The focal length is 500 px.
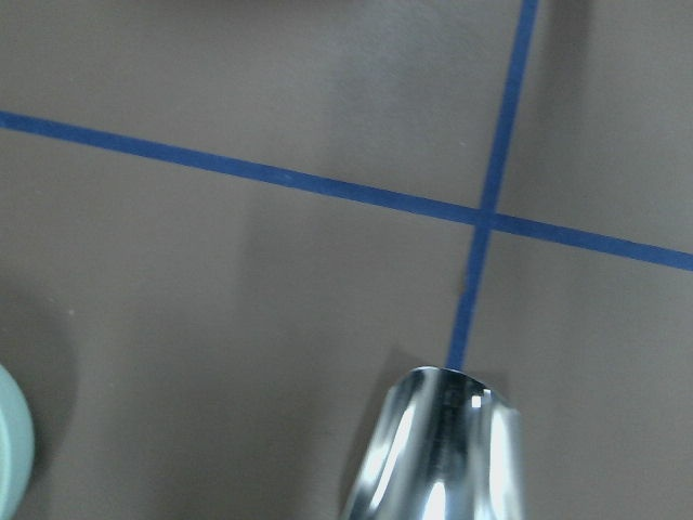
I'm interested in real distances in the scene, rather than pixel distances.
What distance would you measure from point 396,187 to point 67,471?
247 millimetres

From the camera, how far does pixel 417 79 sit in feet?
0.988

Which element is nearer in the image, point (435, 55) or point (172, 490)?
point (172, 490)

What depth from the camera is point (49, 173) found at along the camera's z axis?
0.957 ft

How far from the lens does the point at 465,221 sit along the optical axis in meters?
0.295

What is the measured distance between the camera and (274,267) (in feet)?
0.955

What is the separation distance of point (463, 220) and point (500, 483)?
0.480 ft

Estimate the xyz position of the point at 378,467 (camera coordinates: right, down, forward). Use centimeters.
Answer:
(1.6, 10.9, 26.2)

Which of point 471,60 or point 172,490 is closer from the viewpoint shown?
point 172,490

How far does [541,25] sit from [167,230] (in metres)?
0.257

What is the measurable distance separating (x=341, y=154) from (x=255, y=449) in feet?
0.580

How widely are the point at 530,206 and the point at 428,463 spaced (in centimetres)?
15.7

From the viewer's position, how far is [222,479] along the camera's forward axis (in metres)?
0.282

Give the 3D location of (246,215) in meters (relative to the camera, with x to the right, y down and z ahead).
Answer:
(-0.059, -0.025, 0.293)

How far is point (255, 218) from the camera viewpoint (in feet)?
0.961

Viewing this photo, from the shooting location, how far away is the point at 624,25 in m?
0.307

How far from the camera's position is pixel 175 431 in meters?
0.283

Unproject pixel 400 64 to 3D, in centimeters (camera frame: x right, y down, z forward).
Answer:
(3.1, -11.7, 30.1)

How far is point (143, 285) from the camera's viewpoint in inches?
11.35

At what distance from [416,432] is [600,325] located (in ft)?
0.414
